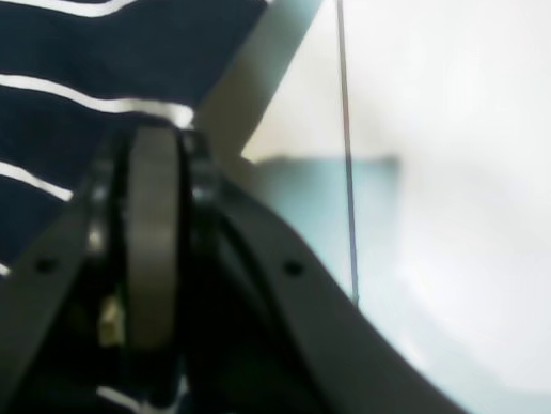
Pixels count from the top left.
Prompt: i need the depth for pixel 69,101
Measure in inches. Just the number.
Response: 5.7

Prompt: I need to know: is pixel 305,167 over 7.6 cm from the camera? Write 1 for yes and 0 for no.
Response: 1

